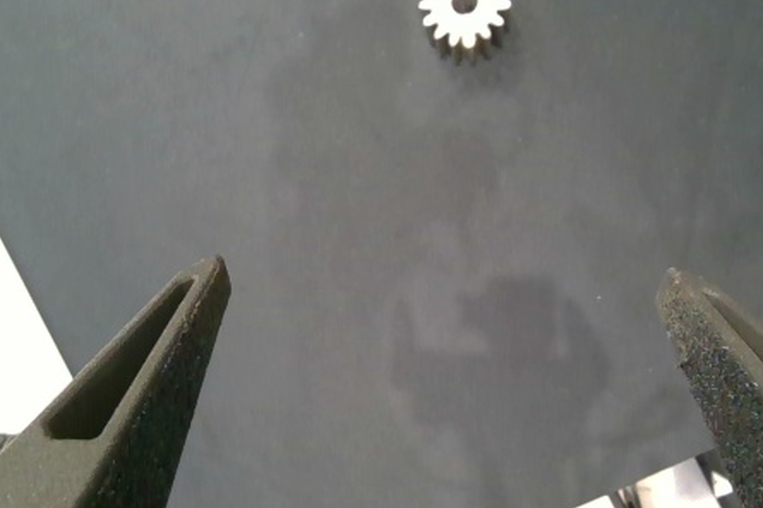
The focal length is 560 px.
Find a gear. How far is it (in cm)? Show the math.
Location: (463, 21)
Edge pixels: (424, 24), (504, 24)
Apparent span = 504 - 424 = 80 px
Physical span ≈ 4.6 cm
Depth = focal length · physical span / apparent span = 560 · 4.6 / 80 = 32.2 cm
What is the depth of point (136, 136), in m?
0.382
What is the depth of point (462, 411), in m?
0.363
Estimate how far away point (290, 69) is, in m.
0.364
